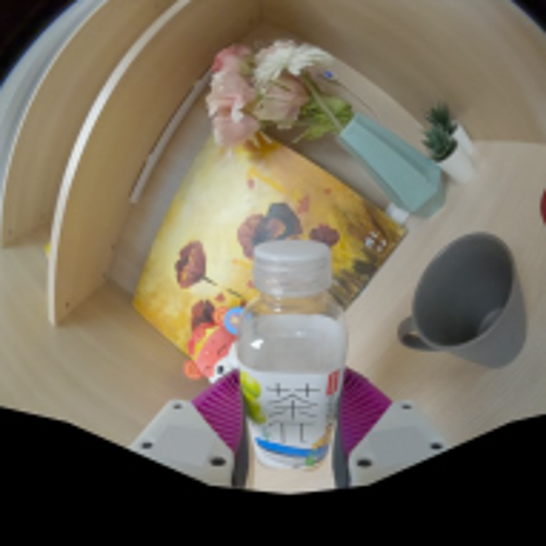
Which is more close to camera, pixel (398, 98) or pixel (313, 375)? Pixel (313, 375).
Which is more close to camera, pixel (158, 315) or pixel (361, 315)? Pixel (361, 315).
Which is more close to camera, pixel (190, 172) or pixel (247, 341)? Pixel (247, 341).
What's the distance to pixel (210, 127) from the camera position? 435mm.
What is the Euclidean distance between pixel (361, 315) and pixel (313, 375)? 338mm.
